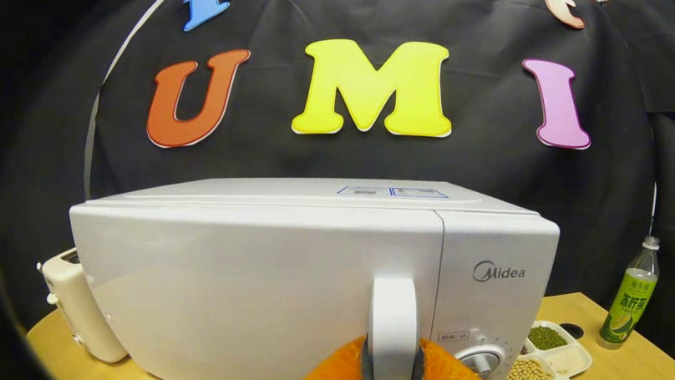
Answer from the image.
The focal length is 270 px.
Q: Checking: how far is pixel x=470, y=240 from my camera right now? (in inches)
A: 4.5
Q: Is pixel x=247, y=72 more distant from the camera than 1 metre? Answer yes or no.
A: No
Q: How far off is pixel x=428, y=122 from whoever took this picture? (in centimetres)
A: 54.2
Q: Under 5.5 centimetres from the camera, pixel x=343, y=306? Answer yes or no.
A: No
